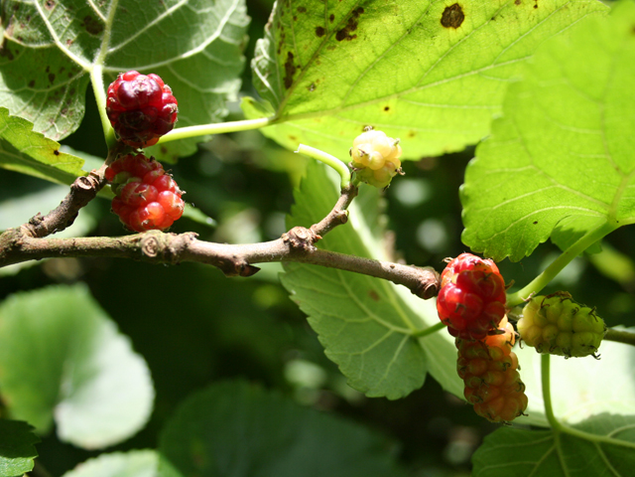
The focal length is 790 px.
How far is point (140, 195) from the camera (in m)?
0.129
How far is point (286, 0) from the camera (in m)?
0.139
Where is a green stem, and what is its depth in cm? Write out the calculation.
Pixel: (215, 128)
Opposite edges: (159, 139), (273, 120)
Size in pixels = sqrt((273 - 159)^2 + (139 - 120)^2) = 116 px
Real size ≈ 2.1 cm
Depth = focal length * real size / size in pixels = 790 * 2.1 / 116 = 14.3 cm
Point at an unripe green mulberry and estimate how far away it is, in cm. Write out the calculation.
Pixel: (561, 326)
Opposite edges: (522, 316), (603, 337)
Size in pixels = sqrt((603 - 522)^2 + (337 - 316)^2) = 84 px
Real size ≈ 1.3 cm
Depth = focal length * real size / size in pixels = 790 * 1.3 / 84 = 12.2 cm
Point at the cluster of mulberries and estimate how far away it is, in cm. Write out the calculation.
Pixel: (482, 337)
Opposite edges: (462, 253), (504, 420)
Size in pixels = sqrt((504 - 462)^2 + (420 - 253)^2) = 172 px
Real size ≈ 2.7 cm
Depth = focal length * real size / size in pixels = 790 * 2.7 / 172 = 12.4 cm
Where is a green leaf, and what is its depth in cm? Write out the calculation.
Pixel: (364, 302)
Opposite edges: (303, 181), (412, 390)
Size in pixels = sqrt((412 - 303)^2 + (390 - 181)^2) = 236 px
Real size ≈ 4.5 cm
Depth = focal length * real size / size in pixels = 790 * 4.5 / 236 = 15.1 cm
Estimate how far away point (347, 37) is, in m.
0.139
